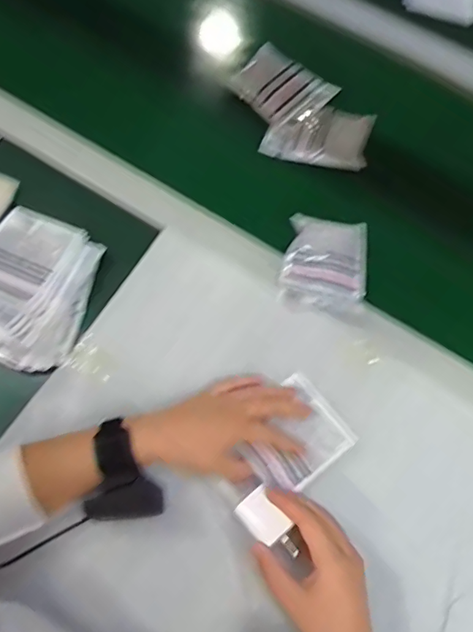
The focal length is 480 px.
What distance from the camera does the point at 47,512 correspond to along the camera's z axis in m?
0.438

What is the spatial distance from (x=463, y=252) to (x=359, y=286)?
12.14 inches

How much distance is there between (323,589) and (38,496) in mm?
259

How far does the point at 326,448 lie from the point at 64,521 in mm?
261

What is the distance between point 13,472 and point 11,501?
2.5 centimetres

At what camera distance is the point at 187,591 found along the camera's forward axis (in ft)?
1.490

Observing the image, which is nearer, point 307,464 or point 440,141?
point 307,464

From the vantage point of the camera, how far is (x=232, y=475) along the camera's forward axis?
47.2 cm

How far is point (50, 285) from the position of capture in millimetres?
535

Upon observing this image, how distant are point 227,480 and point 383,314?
0.847 feet

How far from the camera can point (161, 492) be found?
1.454ft

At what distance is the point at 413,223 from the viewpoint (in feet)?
2.622

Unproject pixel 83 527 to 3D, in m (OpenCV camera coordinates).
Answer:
(-0.144, 0.198, 0.452)

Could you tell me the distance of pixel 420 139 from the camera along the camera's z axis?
0.758m

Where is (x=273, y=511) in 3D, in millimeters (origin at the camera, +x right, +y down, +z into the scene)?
(34, 176, 436)

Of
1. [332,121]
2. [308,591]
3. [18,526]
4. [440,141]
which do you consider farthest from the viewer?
[440,141]

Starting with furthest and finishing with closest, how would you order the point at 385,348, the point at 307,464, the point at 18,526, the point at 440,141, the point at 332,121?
the point at 440,141
the point at 332,121
the point at 385,348
the point at 307,464
the point at 18,526

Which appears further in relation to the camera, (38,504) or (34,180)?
(34,180)

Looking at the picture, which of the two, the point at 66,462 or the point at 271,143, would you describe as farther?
the point at 271,143

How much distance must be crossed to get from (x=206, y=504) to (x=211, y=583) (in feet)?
0.231

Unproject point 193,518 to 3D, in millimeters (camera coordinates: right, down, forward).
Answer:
(-42, 196, 468)

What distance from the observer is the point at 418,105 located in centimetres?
73.7

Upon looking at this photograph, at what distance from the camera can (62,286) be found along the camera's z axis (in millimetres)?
537
